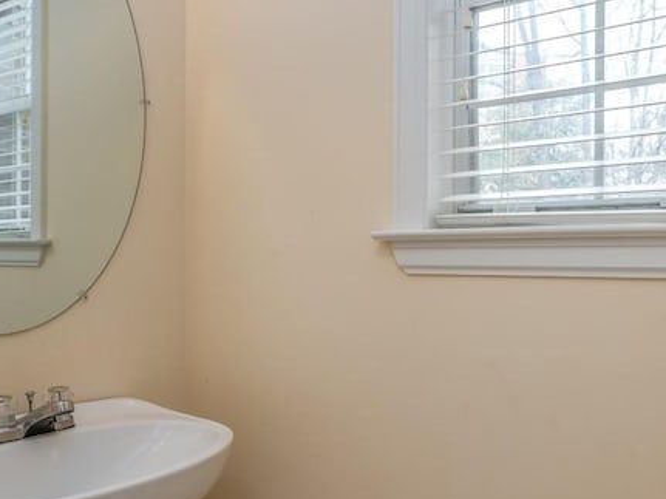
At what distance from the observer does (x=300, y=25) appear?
4.13ft

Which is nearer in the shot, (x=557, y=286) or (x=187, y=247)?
(x=557, y=286)

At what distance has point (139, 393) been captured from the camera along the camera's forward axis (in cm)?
137

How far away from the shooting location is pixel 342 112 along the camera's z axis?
118 centimetres

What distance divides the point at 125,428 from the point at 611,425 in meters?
0.90

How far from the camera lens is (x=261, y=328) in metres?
1.32

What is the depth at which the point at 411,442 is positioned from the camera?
3.49 ft

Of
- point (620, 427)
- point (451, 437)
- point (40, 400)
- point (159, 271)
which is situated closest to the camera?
point (620, 427)

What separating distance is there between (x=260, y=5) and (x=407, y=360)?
34.1 inches

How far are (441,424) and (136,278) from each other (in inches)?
30.9

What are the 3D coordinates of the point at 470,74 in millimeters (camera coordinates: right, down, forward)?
(267, -337, 1101)

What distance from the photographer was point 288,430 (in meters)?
1.26

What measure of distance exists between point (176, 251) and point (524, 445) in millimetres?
946

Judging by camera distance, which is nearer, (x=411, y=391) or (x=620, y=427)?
(x=620, y=427)

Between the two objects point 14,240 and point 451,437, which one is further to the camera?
point 14,240

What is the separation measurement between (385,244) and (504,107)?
1.10ft

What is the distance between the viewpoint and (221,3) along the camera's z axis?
1416 mm

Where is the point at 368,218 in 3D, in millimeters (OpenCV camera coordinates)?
(72, -61, 1132)

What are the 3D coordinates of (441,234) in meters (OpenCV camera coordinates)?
(0.19, -0.03, 0.99)

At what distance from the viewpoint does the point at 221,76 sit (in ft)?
4.63

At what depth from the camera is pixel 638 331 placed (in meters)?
0.84

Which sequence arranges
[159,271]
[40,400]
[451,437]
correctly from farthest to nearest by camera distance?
1. [159,271]
2. [40,400]
3. [451,437]

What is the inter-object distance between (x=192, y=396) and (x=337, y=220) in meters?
0.64
